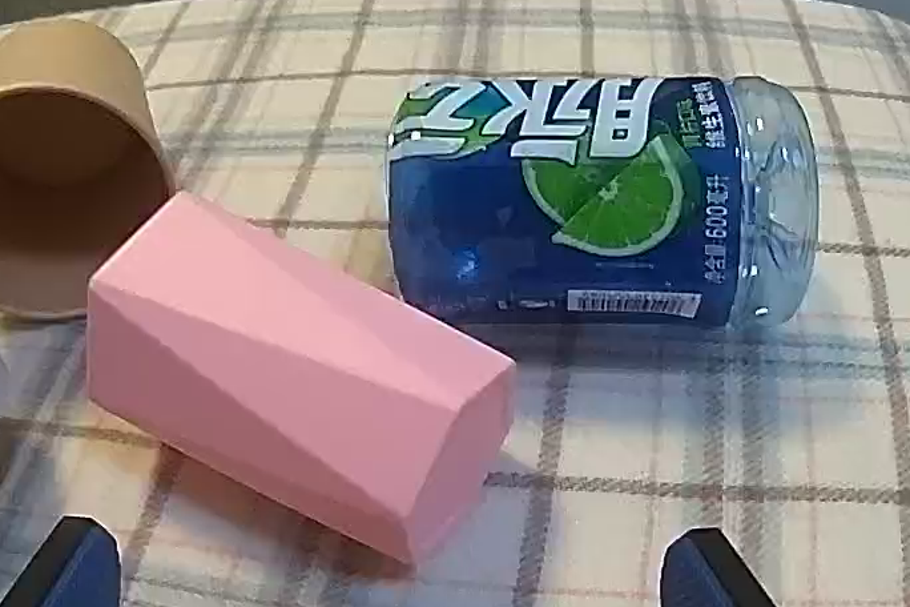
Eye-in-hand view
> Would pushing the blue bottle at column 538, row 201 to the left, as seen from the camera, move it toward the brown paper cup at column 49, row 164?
yes
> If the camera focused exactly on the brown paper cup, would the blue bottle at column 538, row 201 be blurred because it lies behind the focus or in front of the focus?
in front of the focus
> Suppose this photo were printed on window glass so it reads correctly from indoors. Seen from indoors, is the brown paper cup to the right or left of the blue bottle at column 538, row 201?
left
